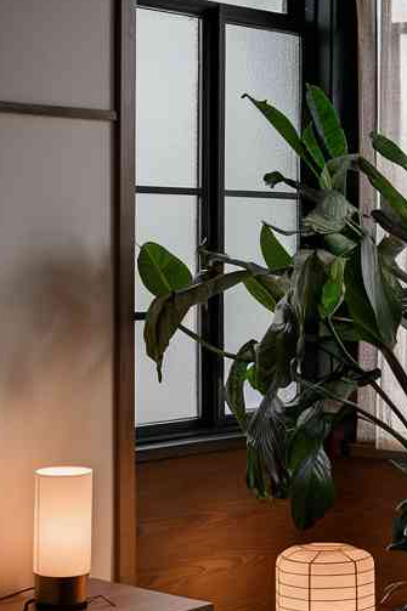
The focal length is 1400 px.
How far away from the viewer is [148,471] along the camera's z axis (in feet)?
12.1

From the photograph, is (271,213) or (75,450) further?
(271,213)

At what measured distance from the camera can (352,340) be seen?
3.59m

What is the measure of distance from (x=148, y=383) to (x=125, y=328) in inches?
14.7

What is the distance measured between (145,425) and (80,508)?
0.71 metres

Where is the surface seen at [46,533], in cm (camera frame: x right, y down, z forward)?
(-33, 49, 304)

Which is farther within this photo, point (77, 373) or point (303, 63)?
point (303, 63)

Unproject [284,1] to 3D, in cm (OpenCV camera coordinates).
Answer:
(24, -91, 416)

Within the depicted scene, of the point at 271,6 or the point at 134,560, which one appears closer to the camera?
the point at 134,560

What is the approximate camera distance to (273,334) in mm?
3000

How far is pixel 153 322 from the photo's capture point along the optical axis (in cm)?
320

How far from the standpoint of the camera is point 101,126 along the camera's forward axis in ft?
11.1

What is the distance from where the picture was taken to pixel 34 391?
3.24 m

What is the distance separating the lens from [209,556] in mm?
3850

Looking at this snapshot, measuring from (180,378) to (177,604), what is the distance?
2.91 ft

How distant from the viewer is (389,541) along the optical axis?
4.04m

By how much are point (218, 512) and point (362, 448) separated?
0.50 m

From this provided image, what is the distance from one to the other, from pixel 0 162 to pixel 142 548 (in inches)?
43.7

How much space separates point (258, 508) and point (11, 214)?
1.26 metres

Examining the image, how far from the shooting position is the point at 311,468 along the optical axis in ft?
10.3

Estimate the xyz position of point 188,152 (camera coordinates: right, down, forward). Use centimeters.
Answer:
(-4, -42, 388)
